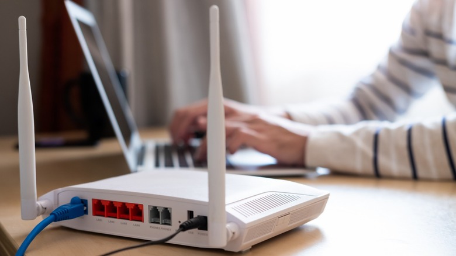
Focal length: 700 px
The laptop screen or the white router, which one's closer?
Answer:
white router
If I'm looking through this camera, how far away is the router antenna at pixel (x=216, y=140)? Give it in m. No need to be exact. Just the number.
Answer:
0.52
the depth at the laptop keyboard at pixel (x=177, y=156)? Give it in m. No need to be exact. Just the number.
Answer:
0.98
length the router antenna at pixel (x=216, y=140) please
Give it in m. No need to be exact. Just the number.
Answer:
0.18
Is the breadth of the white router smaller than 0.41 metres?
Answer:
yes
